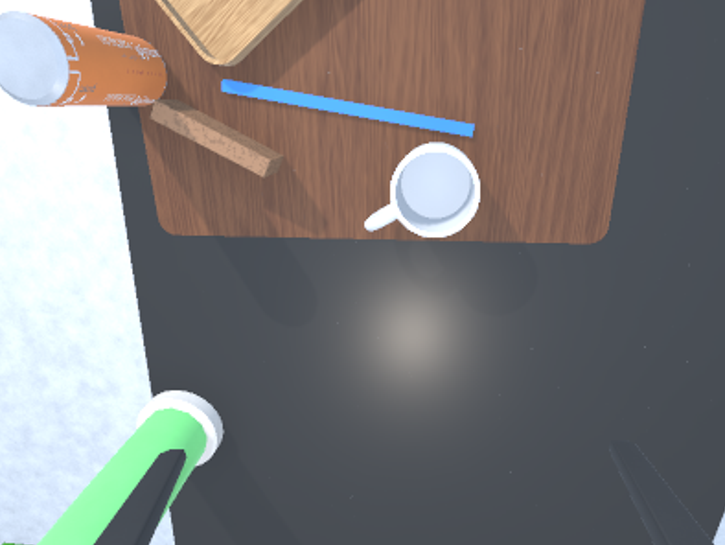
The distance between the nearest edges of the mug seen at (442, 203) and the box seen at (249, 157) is 4 inches.
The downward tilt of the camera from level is 71 degrees.
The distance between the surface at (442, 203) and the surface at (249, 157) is 7 inches.
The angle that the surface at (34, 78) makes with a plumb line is 90 degrees.
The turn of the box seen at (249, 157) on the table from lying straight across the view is 26 degrees.
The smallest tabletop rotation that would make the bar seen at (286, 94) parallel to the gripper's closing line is 10 degrees.
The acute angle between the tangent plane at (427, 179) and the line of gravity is 90 degrees.
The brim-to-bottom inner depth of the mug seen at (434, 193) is 2 inches.
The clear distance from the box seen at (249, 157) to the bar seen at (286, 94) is 1 inch.
